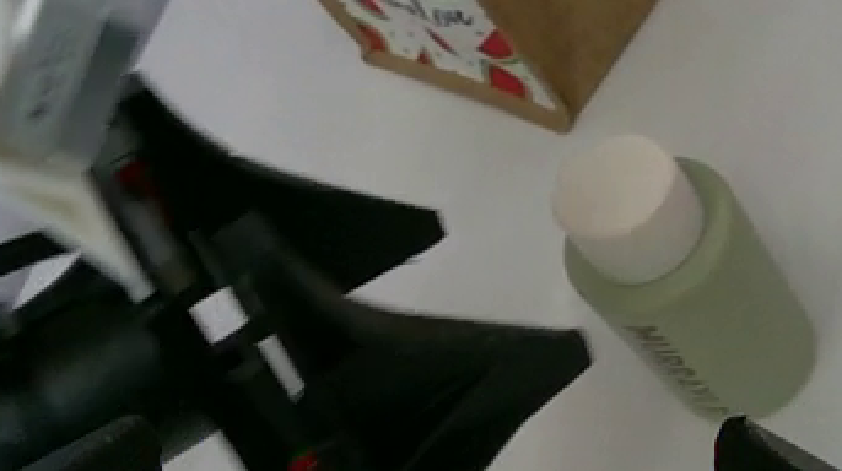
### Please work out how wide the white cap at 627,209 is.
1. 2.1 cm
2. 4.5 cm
2. 4.5 cm

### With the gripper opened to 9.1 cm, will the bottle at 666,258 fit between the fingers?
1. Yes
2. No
1. Yes

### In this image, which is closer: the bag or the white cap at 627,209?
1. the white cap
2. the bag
1. the white cap

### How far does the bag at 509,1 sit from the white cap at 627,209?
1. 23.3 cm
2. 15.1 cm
1. 23.3 cm

